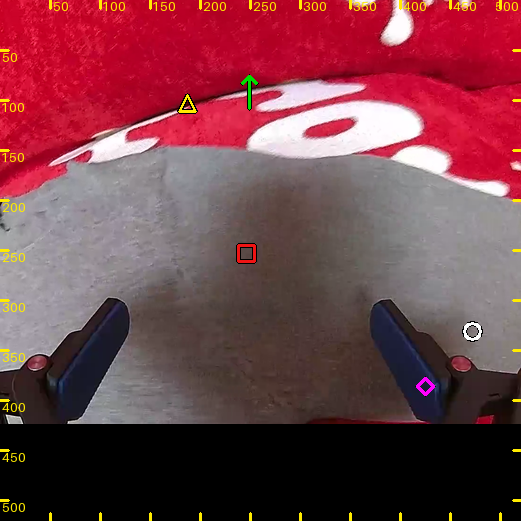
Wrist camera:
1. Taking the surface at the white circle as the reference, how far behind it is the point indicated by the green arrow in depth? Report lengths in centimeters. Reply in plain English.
It's 12.6 centimeters farther away.
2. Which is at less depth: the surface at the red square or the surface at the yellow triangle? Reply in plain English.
Pretty sure it's the surface at the red square.
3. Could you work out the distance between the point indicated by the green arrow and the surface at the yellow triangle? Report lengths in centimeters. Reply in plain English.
About 6.8 centimeters.
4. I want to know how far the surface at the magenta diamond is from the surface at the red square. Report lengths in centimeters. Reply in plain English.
About 10.4 centimeters.
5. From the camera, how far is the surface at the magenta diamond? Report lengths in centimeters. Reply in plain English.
It's roughly 6.2 centimeters from the lens.
